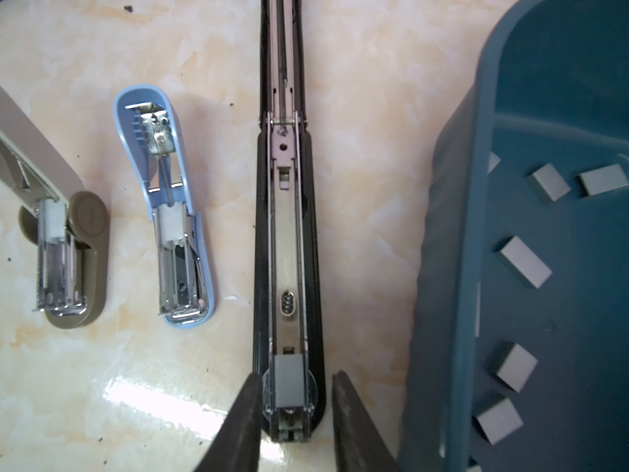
Q1. If you nudge a selection box from the small blue stapler at (169, 212) to the long black stapler at (288, 245) on this image using arrow keys, do you press left or right?
A1. Right

Q2. On a slide of this picture viewed from its reverse side, which way from the small blue stapler at (169, 212) is the long black stapler at (288, 245), right or left?
A2. Left

Q3. To push the olive stapler at (63, 228) off the nearer of the photo's left and right edges, which side of it do I poke, right or left?
A3. Right

Q4. Would a small leftward step of the gripper, as seen by the wrist camera, shrink its side-to-side gap to the olive stapler at (63, 228)?
A4. Yes

